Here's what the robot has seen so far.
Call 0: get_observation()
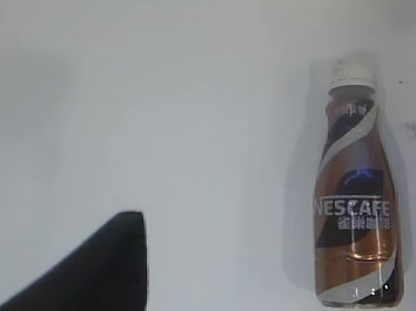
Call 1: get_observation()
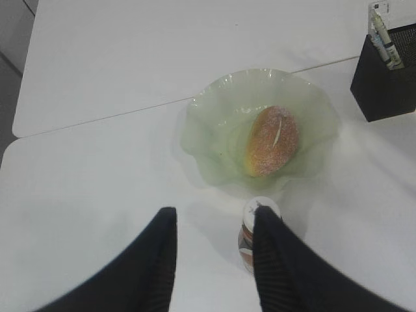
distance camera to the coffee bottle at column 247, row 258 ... 33.1 cm.
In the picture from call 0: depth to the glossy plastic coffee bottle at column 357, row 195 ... 37.3 cm.
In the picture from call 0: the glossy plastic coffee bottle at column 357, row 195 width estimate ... 5.4 cm.
